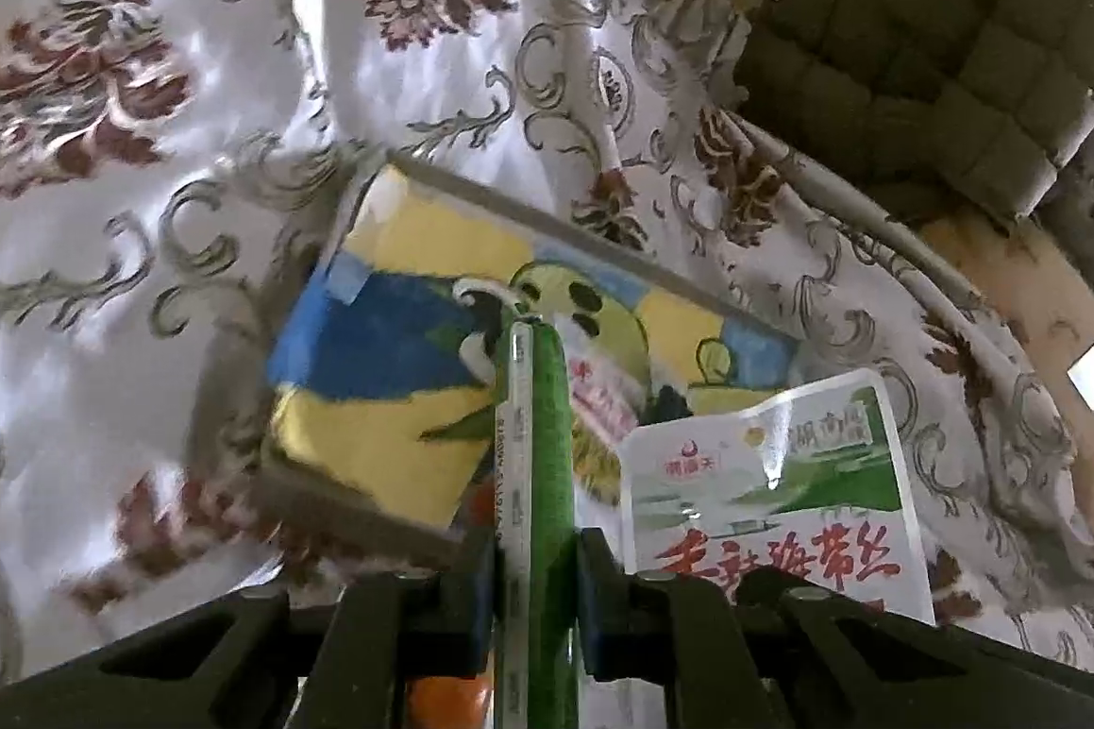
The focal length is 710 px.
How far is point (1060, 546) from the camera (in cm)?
42.5
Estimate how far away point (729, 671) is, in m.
0.074
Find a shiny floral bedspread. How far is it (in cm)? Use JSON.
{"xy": [100, 21], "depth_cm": 30.9}
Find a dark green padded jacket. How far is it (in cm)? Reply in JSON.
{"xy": [960, 21], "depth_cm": 57.4}
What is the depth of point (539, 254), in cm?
47.0
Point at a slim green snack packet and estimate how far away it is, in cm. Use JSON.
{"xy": [535, 677], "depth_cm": 11.9}
